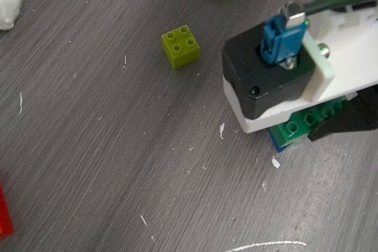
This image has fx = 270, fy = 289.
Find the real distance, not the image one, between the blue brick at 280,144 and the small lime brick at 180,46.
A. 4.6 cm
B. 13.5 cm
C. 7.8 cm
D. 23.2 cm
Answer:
B
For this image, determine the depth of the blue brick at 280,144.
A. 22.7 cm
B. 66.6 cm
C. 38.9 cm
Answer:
A
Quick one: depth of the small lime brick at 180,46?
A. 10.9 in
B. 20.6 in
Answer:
A
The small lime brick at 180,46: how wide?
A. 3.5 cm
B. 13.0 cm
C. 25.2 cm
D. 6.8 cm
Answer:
A
